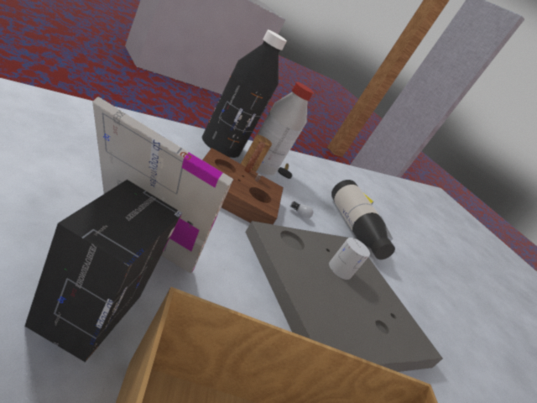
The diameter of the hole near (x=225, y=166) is 3.1cm.
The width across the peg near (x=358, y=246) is 3.1cm.
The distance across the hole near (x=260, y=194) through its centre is 3.2cm.
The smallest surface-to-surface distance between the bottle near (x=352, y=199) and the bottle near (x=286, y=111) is 9.6cm.
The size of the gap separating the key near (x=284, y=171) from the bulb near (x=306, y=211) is 9.2cm.
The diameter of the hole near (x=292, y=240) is 3.3cm.
